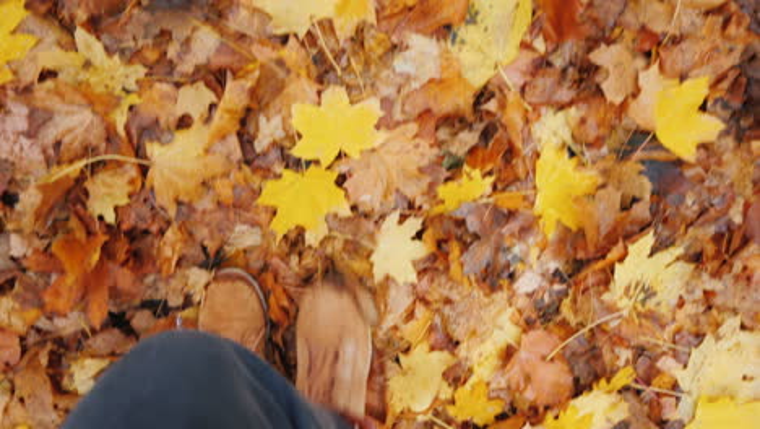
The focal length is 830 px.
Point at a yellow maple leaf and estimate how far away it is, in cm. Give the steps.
Location: (93, 65)
Edges: (39, 52), (143, 77)
Apparent span = √((143 - 39)² + (77 - 52)²) = 107 px
Real span ≈ 14.5 cm
Distance = focal length × real span / apparent span = 830 × 14.5 / 107 = 112.5 cm
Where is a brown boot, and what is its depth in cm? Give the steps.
Location: (333, 350)
Edges: (323, 281), (341, 411)
Apparent span = √((341 - 323)² + (411 - 281)²) = 131 px
Real span ≈ 19.5 cm
Distance = focal length × real span / apparent span = 830 × 19.5 / 131 = 123.5 cm
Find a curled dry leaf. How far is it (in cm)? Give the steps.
Location: (182, 166)
Edges: (158, 202), (208, 129)
Apparent span = √((208 - 158)² + (202 - 129)²) = 88 px
Real span ≈ 12.4 cm
Distance = focal length × real span / apparent span = 830 × 12.4 / 88 = 117.0 cm
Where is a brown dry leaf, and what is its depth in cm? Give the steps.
Location: (73, 267)
Edges: (57, 312), (83, 228)
Apparent span = √((83 - 57)² + (312 - 228)²) = 88 px
Real span ≈ 12.4 cm
Distance = focal length × real span / apparent span = 830 × 12.4 / 88 = 117.0 cm
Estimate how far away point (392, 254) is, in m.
1.216
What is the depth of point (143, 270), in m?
1.194
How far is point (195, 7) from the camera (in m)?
1.133
